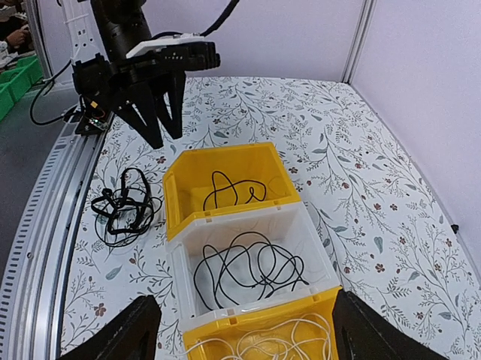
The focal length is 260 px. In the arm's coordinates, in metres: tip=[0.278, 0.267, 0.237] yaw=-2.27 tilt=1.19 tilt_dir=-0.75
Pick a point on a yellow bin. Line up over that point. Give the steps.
Yellow bin: at (252, 166)
Where the gripper would land: (225, 349)
Gap right in the image ≈ 0.039 m
Gap up in the image ≈ 0.276 m
Image right, in the arm's axes = (cos(yaw), sin(yaw)) = (cos(-2.27), sin(-2.27)) = (-0.644, -0.765)
Image up, in the arm's axes = (-sin(yaw), cos(yaw)) = (0.765, -0.644)
Move = gap right × image right + gap up × image up = 0.039 × (-0.644, -0.765) + 0.276 × (0.765, -0.644) = (0.186, -0.208) m
Goal = tip + move = (0.278, 0.267) + (0.186, -0.208) = (0.464, 0.059) m
Distance to move = √(0.186² + (-0.208)²) = 0.279 m
Lined up to begin with (within 0.02 m)? 0.279 ≥ 0.02, so no
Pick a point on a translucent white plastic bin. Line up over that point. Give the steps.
Translucent white plastic bin: at (288, 225)
Where the gripper would land: (225, 349)
Gap right in the image ≈ 0.080 m
Gap up in the image ≈ 0.156 m
Image right, in the arm's axes = (cos(yaw), sin(yaw)) = (cos(-2.27), sin(-2.27)) = (-0.644, -0.765)
Image up, in the arm's axes = (-sin(yaw), cos(yaw)) = (0.765, -0.644)
Move = gap right × image right + gap up × image up = 0.080 × (-0.644, -0.765) + 0.156 × (0.765, -0.644) = (0.068, -0.162) m
Goal = tip + move = (0.278, 0.267) + (0.068, -0.162) = (0.346, 0.105) m
Distance to move = √(0.068² + (-0.162)²) = 0.176 m
Lined up to begin with (within 0.02 m)? 0.176 ≥ 0.02, so no
